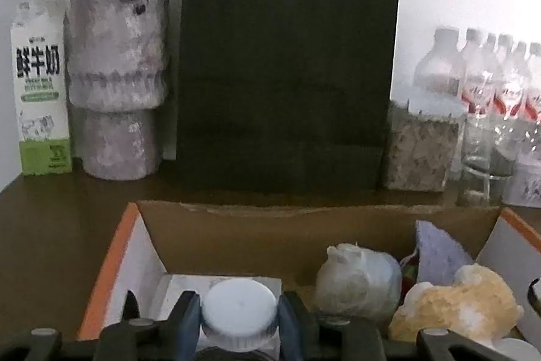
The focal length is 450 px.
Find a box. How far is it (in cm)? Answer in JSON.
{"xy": [158, 238], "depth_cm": 36.1}
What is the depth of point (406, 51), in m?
0.61
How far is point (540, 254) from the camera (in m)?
0.31
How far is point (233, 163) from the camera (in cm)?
55.3
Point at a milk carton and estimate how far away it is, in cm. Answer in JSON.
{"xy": [38, 37], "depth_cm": 51.0}
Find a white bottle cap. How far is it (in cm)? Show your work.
Position in the image: (239, 320)
Edge pixels: (239, 277), (239, 351)
Apparent size = 351 - 277 = 74 px
Real size ≈ 2.3 cm
Depth = focal length * real size / apparent size = 450 * 2.3 / 74 = 14.0 cm
